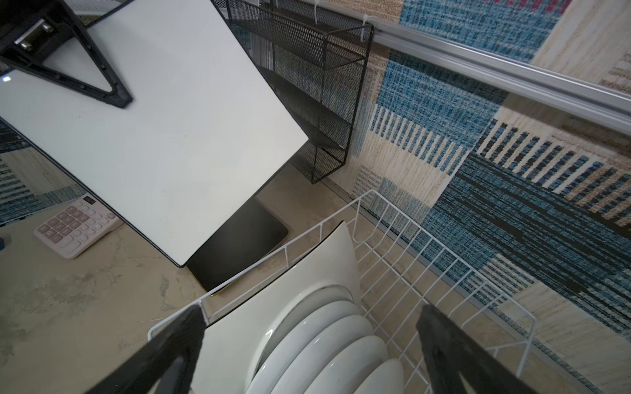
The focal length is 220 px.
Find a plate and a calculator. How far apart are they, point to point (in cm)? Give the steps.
Plate: pixel (351, 327), depth ≈ 25.4 cm
Calculator: pixel (84, 220), depth ≈ 46.4 cm
Difference in the image plane ≈ 53.1 cm
Depth difference = 46.4 - 25.4 = 21.0 cm
Total distance = √(difference in the image plane² + depth difference²) = √(53.1² + 21.0²) = 57.1 cm
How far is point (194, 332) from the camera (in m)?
0.089
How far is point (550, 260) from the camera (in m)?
0.382
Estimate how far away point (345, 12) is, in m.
0.423
